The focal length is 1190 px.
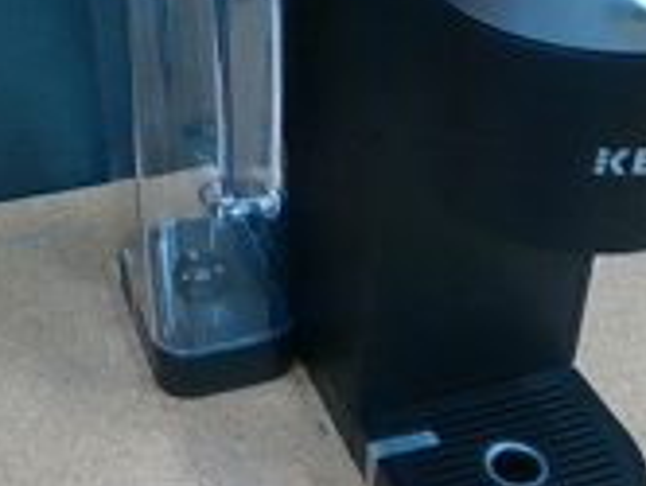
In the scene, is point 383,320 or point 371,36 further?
point 383,320

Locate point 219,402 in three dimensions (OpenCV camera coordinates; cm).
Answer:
(-5.4, 8.4, 62.3)

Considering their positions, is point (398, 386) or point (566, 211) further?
point (398, 386)

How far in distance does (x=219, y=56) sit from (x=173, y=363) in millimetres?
203

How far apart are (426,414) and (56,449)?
7.28 inches

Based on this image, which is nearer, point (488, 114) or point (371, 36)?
point (488, 114)

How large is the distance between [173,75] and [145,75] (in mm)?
12

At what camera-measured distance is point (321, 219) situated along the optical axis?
1.840 feet

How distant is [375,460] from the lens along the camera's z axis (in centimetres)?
56.0

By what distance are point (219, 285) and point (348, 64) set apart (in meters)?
0.156

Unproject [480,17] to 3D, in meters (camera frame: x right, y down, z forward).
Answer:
(0.050, -0.072, 0.381)

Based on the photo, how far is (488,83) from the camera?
1.283 ft

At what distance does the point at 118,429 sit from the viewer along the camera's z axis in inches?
23.82

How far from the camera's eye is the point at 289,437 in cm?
60.6

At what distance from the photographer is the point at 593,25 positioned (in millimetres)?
361

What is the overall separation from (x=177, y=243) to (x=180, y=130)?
2.59 inches

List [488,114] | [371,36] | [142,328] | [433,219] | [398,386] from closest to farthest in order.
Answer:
1. [488,114]
2. [371,36]
3. [433,219]
4. [398,386]
5. [142,328]

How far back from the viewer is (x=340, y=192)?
528 millimetres

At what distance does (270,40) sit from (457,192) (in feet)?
0.331

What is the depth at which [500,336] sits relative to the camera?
0.577 meters

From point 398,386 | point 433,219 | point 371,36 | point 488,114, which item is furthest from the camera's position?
point 398,386

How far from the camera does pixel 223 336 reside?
615 mm

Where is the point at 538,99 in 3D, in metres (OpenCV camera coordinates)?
(0.068, -0.046, 0.383)
